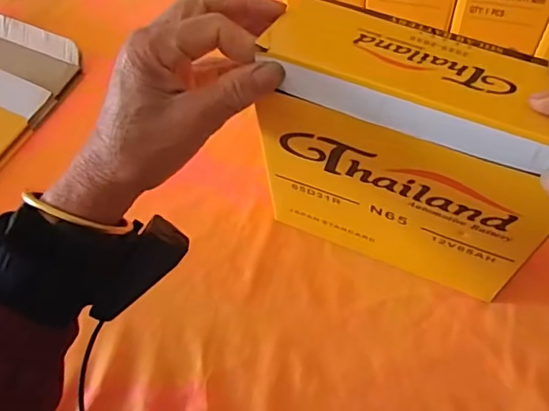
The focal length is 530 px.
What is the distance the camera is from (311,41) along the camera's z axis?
28.8 centimetres

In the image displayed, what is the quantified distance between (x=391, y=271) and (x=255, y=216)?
12.4 centimetres

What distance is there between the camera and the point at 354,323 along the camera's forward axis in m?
0.405

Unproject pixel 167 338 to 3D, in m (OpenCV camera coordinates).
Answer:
(-0.082, 0.103, 0.413)

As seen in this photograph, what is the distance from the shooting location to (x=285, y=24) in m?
0.295

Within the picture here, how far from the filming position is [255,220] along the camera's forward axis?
456 mm

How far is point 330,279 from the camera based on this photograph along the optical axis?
42.5 centimetres

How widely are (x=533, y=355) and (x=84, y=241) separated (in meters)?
0.322

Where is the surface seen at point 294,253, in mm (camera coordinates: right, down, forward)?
(17, 40, 440)

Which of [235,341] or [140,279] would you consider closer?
[140,279]

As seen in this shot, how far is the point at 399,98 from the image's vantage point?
27.1cm

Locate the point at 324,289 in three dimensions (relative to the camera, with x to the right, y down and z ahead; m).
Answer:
(0.040, 0.067, 0.421)

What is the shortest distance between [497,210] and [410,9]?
10.06 inches

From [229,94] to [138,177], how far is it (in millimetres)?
66

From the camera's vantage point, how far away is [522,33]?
458mm

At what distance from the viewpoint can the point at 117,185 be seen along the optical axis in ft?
0.930

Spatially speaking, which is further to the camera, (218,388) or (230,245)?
(230,245)

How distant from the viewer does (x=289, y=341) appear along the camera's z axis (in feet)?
1.323

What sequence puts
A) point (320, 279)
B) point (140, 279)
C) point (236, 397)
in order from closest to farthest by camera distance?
point (140, 279) → point (236, 397) → point (320, 279)

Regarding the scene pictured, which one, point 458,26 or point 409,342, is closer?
point 409,342

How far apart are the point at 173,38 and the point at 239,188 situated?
21.6cm

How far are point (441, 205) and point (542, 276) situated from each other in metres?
0.170

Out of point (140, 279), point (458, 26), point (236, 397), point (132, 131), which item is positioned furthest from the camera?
point (458, 26)
